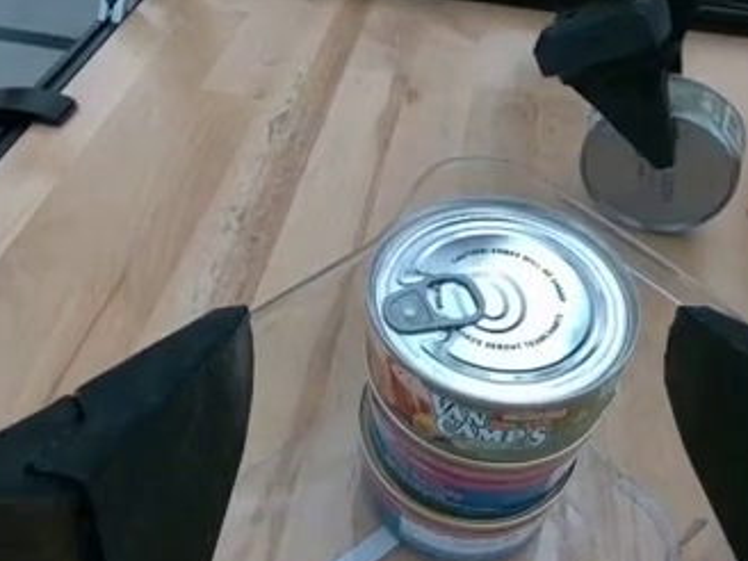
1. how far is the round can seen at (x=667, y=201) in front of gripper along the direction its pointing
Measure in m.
about 0.289 meters
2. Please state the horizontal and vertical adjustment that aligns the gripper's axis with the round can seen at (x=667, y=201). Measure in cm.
right by 14.5 centimeters; down by 8.4 centimeters
